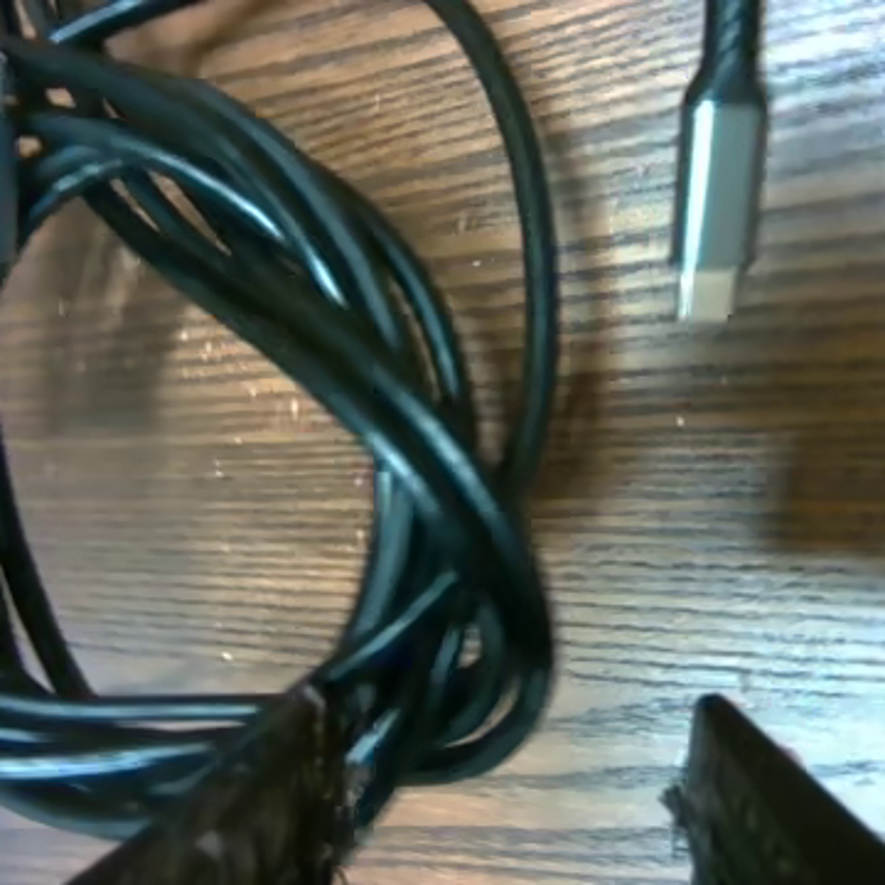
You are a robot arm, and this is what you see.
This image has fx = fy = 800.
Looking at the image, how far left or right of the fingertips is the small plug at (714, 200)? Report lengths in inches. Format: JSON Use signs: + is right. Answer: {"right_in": 1}
